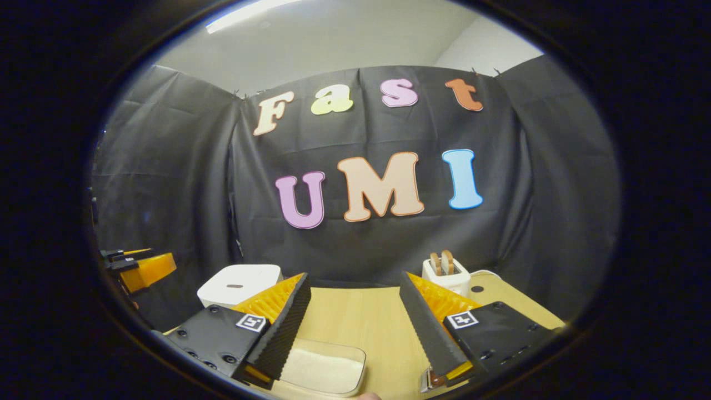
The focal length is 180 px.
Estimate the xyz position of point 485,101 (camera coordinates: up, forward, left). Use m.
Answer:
(0.684, 0.655, -0.757)

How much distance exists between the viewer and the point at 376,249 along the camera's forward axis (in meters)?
0.80

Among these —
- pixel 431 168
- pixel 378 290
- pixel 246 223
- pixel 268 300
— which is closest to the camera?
pixel 268 300

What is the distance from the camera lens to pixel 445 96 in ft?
2.34

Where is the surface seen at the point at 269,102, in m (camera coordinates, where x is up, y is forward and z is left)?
(0.748, 0.872, 0.560)

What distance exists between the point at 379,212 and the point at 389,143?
0.37m

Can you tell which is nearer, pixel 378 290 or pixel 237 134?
pixel 378 290

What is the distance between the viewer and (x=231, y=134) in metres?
0.84

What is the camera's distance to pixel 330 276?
33.25 inches

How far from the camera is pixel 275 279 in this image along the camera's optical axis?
0.44m

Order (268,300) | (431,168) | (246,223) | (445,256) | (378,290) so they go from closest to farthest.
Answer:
(268,300) < (445,256) < (378,290) < (431,168) < (246,223)

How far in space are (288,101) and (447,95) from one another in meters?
0.93

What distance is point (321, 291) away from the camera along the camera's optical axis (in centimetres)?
68.3

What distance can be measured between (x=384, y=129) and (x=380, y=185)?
31.6cm

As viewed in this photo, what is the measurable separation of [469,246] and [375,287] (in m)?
0.51

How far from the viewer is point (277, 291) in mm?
110

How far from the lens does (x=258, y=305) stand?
0.282 ft

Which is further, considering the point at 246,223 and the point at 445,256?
the point at 246,223

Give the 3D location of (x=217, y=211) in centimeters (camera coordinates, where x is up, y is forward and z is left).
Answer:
(-4.4, 73.9, 74.4)

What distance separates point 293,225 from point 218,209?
1.464 feet

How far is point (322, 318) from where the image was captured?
48.2cm

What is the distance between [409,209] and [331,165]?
42.4 centimetres

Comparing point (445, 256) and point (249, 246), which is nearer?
point (445, 256)
